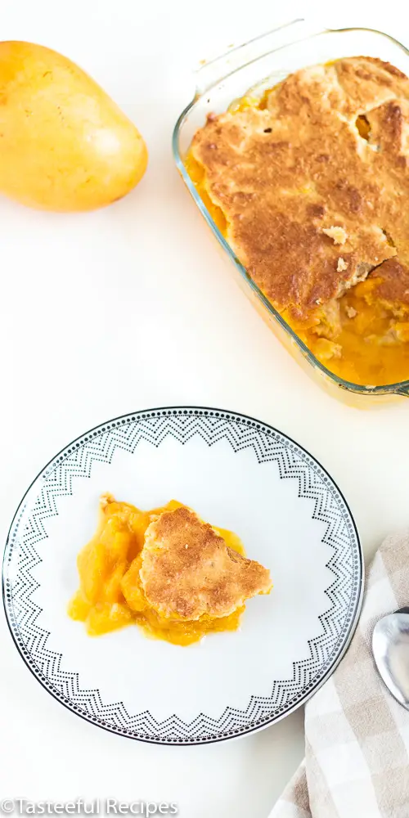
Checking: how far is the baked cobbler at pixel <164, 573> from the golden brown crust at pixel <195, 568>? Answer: 20 millimetres.
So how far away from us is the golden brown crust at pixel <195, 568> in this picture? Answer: 735 millimetres.
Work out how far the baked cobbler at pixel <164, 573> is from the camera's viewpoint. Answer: 733 millimetres.
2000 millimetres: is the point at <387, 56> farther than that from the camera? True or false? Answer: False.
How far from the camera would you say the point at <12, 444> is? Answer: 797 millimetres.
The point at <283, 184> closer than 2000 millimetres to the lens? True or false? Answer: True.
